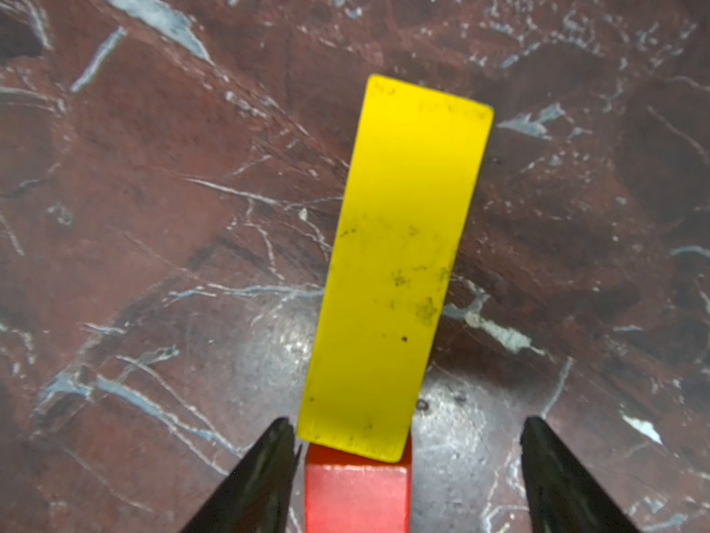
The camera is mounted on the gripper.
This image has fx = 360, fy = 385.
[request] Along the gripper's pointing direction, how far is the fingertip plane from the yellow bar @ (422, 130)?
[reply] In the gripper's forward direction, the gap from the tips to the yellow bar measures 22 millimetres.
[request] What's the sideways correction so the jaws line up with the yellow bar?
[reply] I need to move sideways to line up with the yellow bar, and the move is 3 millimetres right.
[request] how far is the hand from the red block at the finger tips
[reply] The straight-line distance between the gripper tips and the red block is 21 millimetres.
[request] camera image wise should i go up or down to be aiming at the yellow bar
[reply] Seen from the hand camera, aiming at the yellow bar calls for a shift up.
